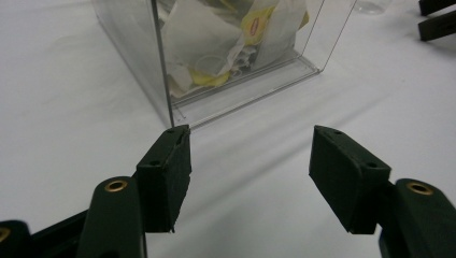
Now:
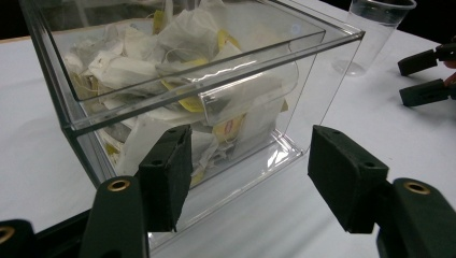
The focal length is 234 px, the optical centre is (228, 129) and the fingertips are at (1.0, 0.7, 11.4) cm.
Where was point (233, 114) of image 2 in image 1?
[259, 10]
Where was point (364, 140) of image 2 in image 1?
[378, 66]
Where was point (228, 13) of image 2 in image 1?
out of view
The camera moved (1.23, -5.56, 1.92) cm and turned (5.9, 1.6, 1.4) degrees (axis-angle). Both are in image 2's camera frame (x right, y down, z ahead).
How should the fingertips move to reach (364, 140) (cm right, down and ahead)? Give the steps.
In image 1: (378, 66)
Lens distortion: small
With the camera's turn undone = (378, 66) rotated by (-5.9, -1.6, -1.4) degrees = (365, 89)
Shift in y = 89 − 140 = -51 px
Pixels from centre = 89 − 129 = -40 px
Depth = (focal length × move down − pixels from centre × move ahead) ÷ shift = (234 × (-5.56) − (-40) × 1.92) ÷ (-51) = (-1301.04 − (-76.8)) ÷ (-51) = -1224.24 ÷ (-51) = 24.0 cm
Right of the camera = (x − centre x) × depth ÷ focal length = (364 − 228) × 24.0 ÷ 234 = 13.9 cm
Down from the camera = (y − centre y) × depth ÷ focal length = (140 − 129) × 24.0 ÷ 234 = 1.1 cm
From the fingertips = (right, down, depth) − fingertips = (13.9, 1.1, 24.0) − (1.0, 0.7, 11.4) = (12.9, 0.4, 12.6) cm
If I closed now, would that point be between the fingertips? no
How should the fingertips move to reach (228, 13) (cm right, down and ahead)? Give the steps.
In image 1: out of view, so can't triangulate
Depth ≈ 21.6 cm
Right of the camera = (x − centre x) × depth ÷ focal length = (228 − 228) × 21.6 ÷ 234 = 0.0 cm
Down from the camera = (y − centre y) × depth ÷ focal length = (13 − 129) × 21.6 ÷ 234 = -10.7 cm
From the fingertips = (right, down, depth) − fingertips = (0.0, -10.7, 21.6) − (1.0, 0.7, 11.4) = (-1.0, -11.4, 10.2) cm
If I closed now, would that point be between the fingertips? no
